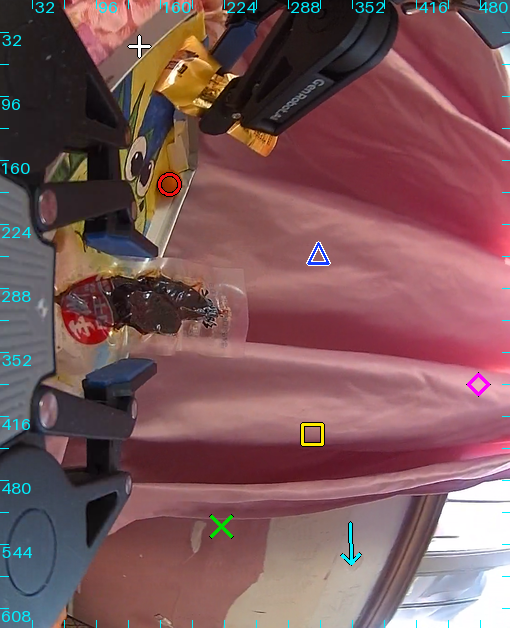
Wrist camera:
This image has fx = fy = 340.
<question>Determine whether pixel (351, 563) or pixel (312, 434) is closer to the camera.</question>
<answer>Pixel (312, 434).</answer>
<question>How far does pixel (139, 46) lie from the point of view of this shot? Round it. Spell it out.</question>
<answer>Nineteen centimetres.</answer>
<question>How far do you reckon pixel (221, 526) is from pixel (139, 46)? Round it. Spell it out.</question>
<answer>Sixty-one centimetres.</answer>
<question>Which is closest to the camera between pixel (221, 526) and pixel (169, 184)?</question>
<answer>Pixel (169, 184).</answer>
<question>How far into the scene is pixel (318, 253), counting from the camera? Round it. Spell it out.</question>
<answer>Forty-three centimetres.</answer>
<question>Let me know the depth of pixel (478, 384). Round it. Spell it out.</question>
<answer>Thirty-four centimetres.</answer>
